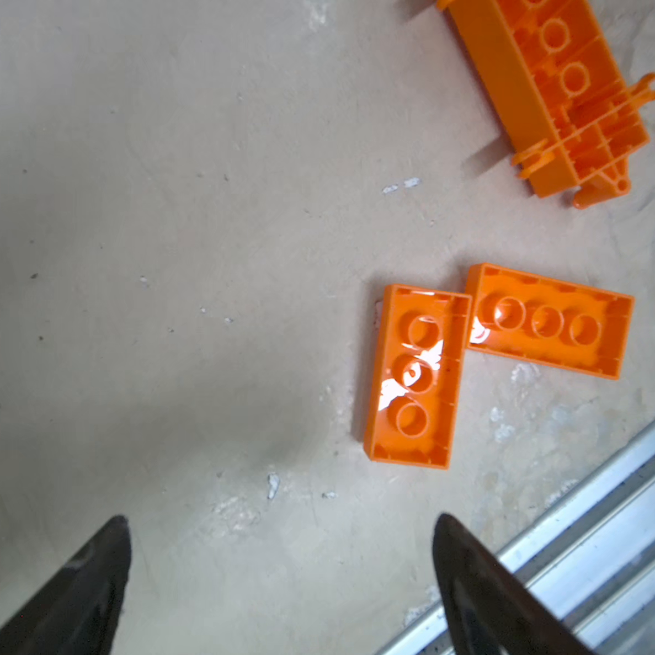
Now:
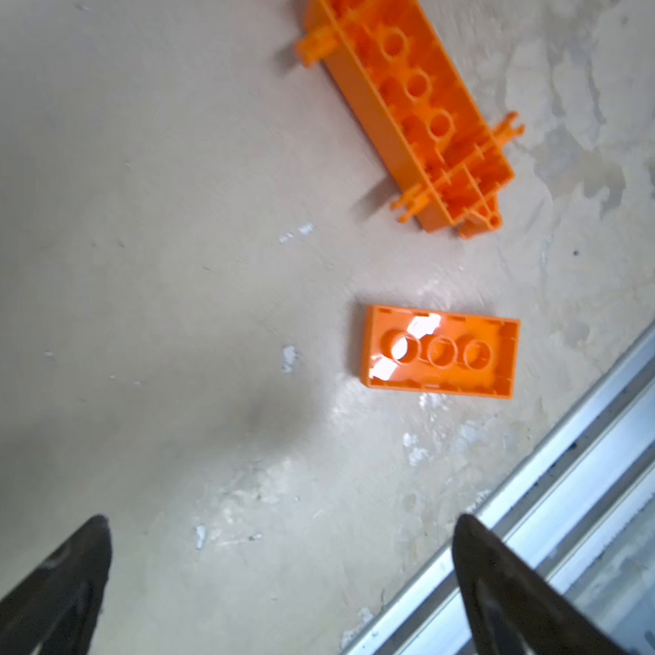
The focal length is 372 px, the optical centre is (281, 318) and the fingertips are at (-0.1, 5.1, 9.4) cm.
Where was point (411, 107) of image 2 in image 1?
[545, 59]
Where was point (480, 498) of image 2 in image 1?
[566, 486]
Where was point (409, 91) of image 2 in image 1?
[546, 41]
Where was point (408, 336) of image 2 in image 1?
[512, 300]
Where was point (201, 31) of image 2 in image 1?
out of view
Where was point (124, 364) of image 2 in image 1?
[216, 299]
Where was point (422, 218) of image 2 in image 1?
[536, 181]
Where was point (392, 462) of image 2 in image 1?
[477, 436]
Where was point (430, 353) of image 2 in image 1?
[534, 322]
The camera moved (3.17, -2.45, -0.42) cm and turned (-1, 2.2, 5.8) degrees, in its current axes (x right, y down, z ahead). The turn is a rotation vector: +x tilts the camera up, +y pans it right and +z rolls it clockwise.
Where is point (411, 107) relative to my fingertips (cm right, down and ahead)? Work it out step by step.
Match in image 1: (545, 59)
Lens distortion: small
With the camera's turn undone = (545, 59) rotated by (1, -2.2, -5.8) degrees = (500, 31)
Parallax in x = 500 - 411 = 89 px
Pixels from centre = 500 - 281 = 219 px
Depth = (focal length * move right - pixels from centre * move ahead) / parallax = (372 * 3.17 - 219 * (-0.42)) / 89 = (1179.24 - (-91.98)) / 89 = 1271.22 / 89 = 14.3 cm
Right of the camera: about 5.0 cm
Down from the camera: about -7.6 cm
From the fingertips = (right, down, depth) - fingertips = (5.0, -7.6, 14.3) - (-0.1, 5.1, 9.4) = (5.1, -12.7, 4.9) cm
Between the fingers? no
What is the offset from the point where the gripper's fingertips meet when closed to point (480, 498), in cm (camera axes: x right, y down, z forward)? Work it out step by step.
Match in image 1: (566, 486)
Lens distortion: small
With the camera's turn undone = (566, 486) rotated by (1, -2.2, -5.8) degrees = (557, 446)
Parallax in x = 557 - 480 = 77 px
Pixels from centre = 557 - 281 = 276 px
Depth = (focal length * move right - pixels from centre * move ahead) / parallax = (372 * 3.17 - 276 * (-0.42)) / 77 = (1179.24 - (-115.92)) / 77 = 1295.16 / 77 = 16.8 cm
Right of the camera: about 9.0 cm
Down from the camera: about 7.7 cm
From the fingertips = (right, down, depth) - fingertips = (9.0, 7.7, 16.8) - (-0.1, 5.1, 9.4) = (9.1, 2.6, 7.4) cm
Between the fingers? no
